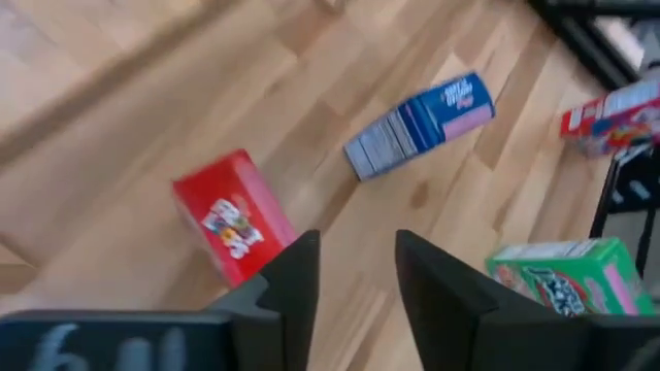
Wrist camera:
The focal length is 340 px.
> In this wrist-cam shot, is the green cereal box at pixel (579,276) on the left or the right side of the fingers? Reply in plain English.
Right for the green cereal box at pixel (579,276).
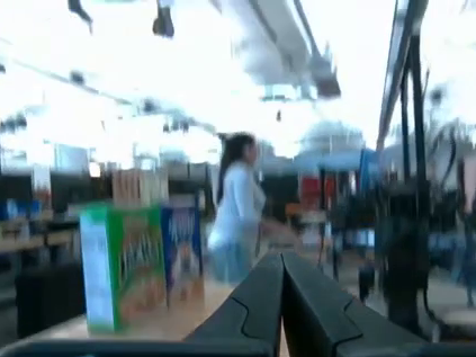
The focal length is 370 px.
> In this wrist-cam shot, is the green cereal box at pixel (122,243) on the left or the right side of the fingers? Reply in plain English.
Left for the green cereal box at pixel (122,243).
